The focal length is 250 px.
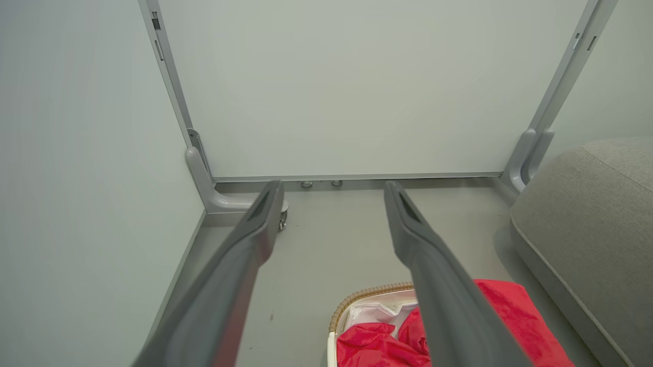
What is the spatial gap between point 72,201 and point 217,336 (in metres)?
0.34

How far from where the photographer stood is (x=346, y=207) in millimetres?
774

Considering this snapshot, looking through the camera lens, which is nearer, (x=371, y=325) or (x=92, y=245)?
(x=92, y=245)

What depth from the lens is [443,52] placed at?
58.2 centimetres

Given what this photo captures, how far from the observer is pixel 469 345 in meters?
0.05

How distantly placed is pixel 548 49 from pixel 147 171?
92.8 cm

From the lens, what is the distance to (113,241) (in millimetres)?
326

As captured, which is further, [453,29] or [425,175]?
[425,175]

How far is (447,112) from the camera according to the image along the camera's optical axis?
67.6 centimetres

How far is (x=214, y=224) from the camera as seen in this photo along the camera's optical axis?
0.70 meters

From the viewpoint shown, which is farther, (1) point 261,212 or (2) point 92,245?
(2) point 92,245

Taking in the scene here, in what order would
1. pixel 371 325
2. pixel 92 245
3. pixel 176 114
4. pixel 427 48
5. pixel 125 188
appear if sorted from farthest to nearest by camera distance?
pixel 427 48, pixel 176 114, pixel 371 325, pixel 125 188, pixel 92 245

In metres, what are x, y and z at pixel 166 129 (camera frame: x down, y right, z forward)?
(-0.086, -0.301, 0.457)

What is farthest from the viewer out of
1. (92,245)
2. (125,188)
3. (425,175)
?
(425,175)

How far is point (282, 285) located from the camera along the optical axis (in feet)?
1.85

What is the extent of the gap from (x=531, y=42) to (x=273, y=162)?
2.404 ft

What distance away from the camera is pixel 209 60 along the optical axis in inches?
21.61

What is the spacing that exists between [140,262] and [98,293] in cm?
8.4

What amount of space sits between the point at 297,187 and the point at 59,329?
646mm

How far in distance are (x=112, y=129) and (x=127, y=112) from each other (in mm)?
43

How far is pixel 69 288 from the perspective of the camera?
257 mm

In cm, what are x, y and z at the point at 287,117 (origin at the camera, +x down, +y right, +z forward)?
(-15.1, -10.2, 64.7)

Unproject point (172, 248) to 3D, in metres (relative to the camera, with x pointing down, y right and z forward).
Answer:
(0.143, -0.302, 0.474)
